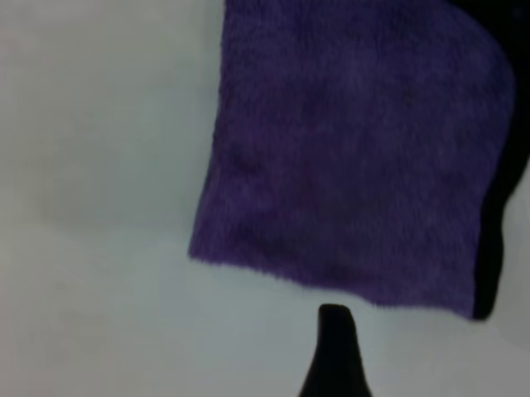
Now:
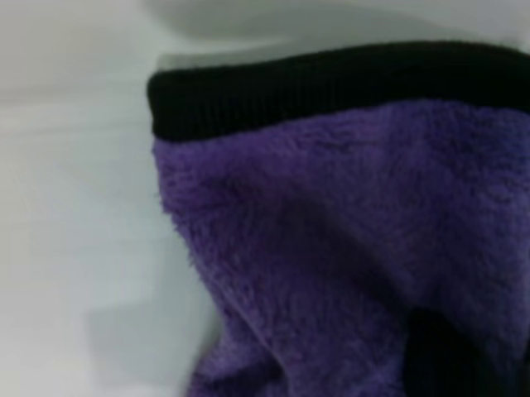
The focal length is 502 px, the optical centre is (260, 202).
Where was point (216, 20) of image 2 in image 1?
out of view
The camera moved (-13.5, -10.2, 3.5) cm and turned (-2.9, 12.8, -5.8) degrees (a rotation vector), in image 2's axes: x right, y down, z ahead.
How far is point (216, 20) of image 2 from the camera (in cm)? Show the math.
Match in image 1: out of view, so can't triangulate
Estimated depth ≈ 10.5 cm
